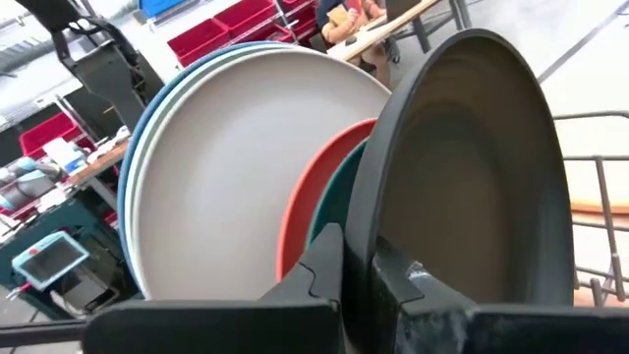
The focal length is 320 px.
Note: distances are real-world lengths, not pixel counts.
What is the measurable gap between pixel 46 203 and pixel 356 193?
2420mm

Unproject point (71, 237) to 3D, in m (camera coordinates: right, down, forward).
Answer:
(-1.475, 0.355, 1.887)

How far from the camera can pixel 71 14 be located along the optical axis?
0.433 meters

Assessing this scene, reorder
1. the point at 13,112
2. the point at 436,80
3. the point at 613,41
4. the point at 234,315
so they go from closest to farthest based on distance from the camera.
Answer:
the point at 234,315, the point at 436,80, the point at 613,41, the point at 13,112

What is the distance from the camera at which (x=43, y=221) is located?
1.810m

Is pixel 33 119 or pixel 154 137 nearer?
pixel 154 137

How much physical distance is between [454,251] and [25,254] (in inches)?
92.18

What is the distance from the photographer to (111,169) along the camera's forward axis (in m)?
2.073

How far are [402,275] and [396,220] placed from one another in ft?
0.216

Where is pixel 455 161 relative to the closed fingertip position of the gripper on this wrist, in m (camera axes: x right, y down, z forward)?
(0.059, -0.027, 0.048)

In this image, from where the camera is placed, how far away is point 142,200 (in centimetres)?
16.7

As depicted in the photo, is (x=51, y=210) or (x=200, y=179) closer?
(x=200, y=179)

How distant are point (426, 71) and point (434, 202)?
0.066m

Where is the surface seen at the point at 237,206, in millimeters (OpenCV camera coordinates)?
(-46, 17, 183)

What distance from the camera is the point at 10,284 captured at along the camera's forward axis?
1795 mm

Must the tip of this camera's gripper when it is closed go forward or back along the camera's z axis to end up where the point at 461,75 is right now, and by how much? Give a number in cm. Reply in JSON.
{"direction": "forward", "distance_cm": 3.3}

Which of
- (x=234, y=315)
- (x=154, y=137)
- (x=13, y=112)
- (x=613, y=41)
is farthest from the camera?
(x=13, y=112)

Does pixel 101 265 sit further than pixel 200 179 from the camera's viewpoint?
Yes

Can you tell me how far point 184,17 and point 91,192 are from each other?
220.8 centimetres

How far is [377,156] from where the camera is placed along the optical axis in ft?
0.299

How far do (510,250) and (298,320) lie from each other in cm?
19.0

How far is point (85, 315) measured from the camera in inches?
77.51

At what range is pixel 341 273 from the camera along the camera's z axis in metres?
0.072

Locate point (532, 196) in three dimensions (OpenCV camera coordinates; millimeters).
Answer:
(127, 10, 185)

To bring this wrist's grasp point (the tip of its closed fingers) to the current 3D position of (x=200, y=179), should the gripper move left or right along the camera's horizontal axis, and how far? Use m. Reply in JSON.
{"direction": "left", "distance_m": 0.076}

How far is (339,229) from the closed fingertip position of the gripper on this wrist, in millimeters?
12

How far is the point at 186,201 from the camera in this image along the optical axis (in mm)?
176
